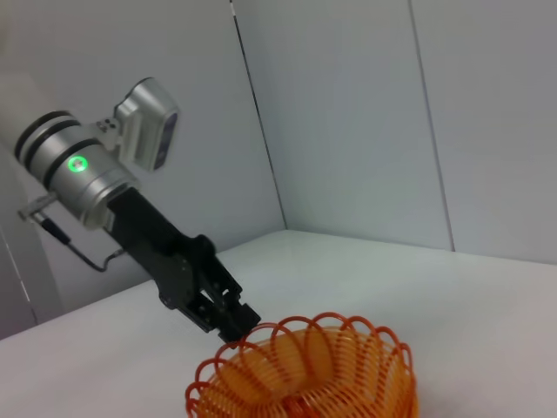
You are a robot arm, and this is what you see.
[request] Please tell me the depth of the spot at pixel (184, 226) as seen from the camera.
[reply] About 98.6cm
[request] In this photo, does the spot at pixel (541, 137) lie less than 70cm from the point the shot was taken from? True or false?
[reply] True
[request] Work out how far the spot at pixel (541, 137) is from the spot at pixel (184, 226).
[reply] About 64.6cm
